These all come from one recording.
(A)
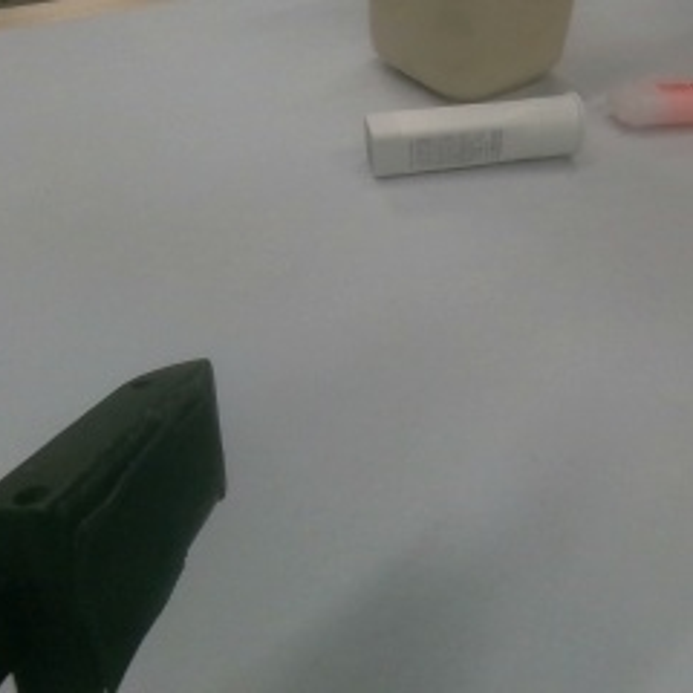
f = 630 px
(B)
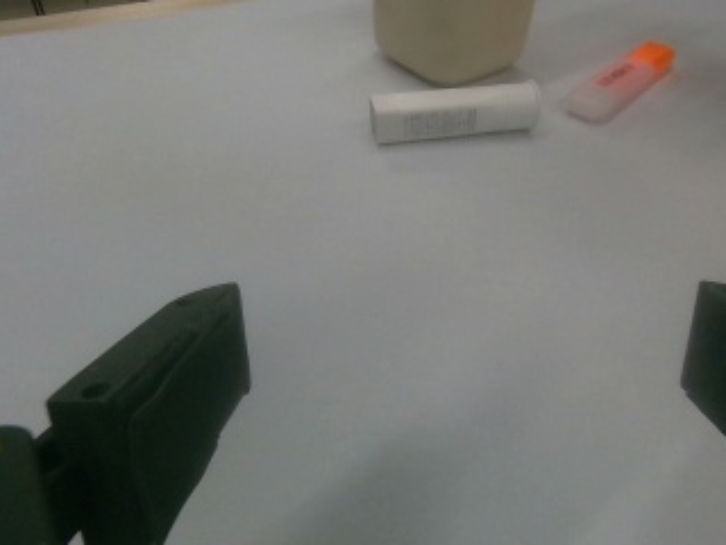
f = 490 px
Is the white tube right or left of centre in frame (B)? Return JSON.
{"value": "right"}
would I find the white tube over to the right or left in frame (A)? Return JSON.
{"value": "right"}
